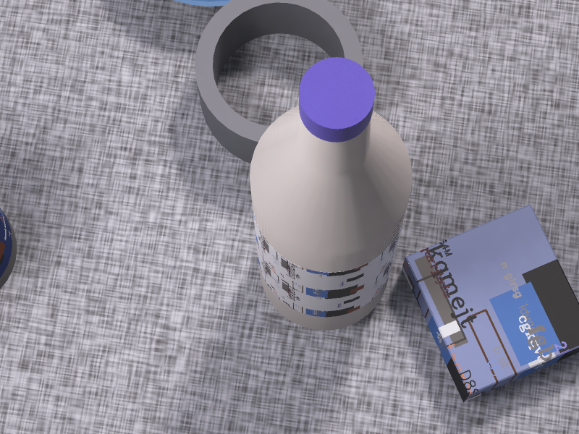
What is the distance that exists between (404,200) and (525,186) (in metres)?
0.22

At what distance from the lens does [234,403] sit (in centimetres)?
87.2

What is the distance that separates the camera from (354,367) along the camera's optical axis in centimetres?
87.7

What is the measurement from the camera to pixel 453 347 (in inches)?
33.39

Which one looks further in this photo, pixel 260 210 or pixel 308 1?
pixel 308 1

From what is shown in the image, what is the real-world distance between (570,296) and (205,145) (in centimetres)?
23.2

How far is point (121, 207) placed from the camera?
90.2 centimetres

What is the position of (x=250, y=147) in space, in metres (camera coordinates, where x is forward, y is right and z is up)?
(0.876, -0.022, 0.040)

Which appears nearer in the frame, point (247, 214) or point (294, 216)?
point (294, 216)

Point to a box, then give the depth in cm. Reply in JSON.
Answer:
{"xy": [496, 302], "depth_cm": 85.4}

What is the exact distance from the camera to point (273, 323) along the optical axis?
34.79 inches

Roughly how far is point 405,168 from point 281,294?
151 millimetres

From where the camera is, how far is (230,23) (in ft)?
2.89

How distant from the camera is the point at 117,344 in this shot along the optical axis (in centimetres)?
88.1

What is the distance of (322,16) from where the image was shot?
2.892 feet

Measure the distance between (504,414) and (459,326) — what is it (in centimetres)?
6.1

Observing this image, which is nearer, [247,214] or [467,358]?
[467,358]

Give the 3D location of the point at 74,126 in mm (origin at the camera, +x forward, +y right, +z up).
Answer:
(915, -129, 54)
